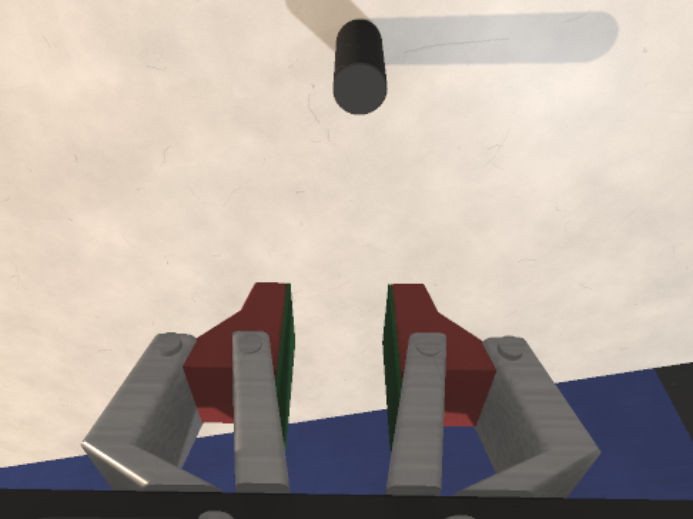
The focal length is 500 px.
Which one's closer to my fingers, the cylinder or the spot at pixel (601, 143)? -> cylinder
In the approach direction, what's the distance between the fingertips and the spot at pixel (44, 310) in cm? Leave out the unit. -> 19.2
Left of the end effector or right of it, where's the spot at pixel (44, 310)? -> left
